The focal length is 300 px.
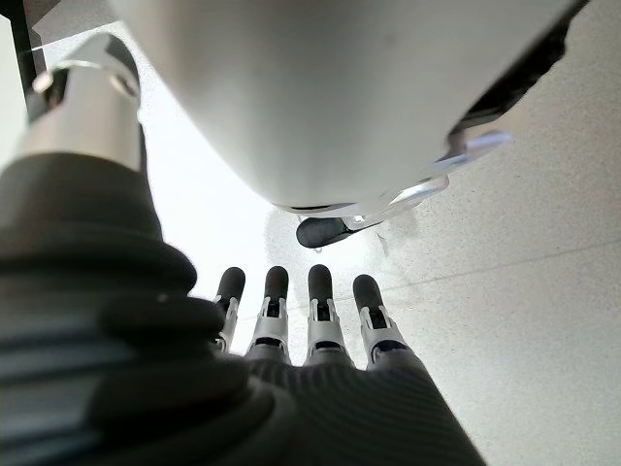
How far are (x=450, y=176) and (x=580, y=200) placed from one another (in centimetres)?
25.2

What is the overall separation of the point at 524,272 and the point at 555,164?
0.726ft

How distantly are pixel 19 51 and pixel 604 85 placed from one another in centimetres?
114.2

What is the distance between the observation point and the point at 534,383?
0.613 m

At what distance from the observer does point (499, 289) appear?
2.034 ft

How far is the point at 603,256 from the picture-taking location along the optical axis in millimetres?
617

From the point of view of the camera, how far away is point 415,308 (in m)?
0.622

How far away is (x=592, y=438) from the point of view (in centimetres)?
60.8

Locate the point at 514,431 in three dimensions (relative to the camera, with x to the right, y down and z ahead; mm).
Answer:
(435, 417, 611)

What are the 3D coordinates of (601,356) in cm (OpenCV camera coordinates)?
(60.6, 27.5, 61.3)

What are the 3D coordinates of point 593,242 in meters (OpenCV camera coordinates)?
(0.594, 0.051, 0.618)

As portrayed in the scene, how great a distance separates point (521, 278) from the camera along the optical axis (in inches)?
24.40

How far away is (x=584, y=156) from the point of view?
0.620 m

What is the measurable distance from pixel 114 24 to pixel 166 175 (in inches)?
12.98

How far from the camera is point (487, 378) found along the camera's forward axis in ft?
2.017

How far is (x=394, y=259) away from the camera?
24.64 inches

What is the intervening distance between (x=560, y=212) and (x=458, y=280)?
0.782 feet

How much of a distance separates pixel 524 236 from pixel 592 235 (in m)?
0.129
